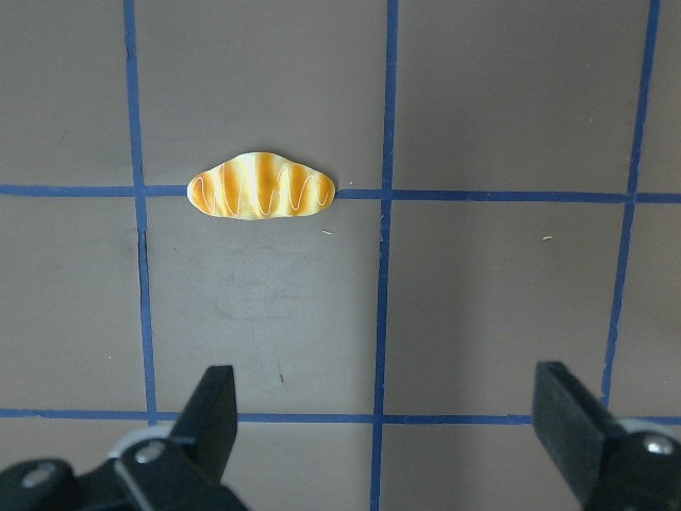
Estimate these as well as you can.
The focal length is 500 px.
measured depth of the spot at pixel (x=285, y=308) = 509 mm
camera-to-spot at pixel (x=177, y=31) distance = 456 mm
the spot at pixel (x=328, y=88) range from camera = 468 mm
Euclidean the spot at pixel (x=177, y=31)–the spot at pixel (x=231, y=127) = 97 mm
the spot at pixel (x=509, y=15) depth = 457 mm
